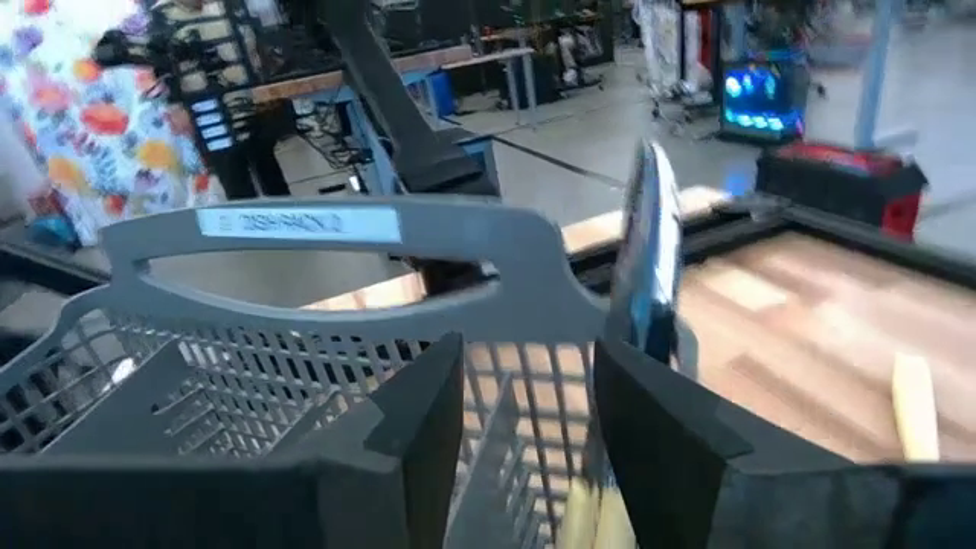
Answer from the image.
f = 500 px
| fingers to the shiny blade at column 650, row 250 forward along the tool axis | 2.7 centimetres |
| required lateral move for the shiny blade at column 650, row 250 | Right |
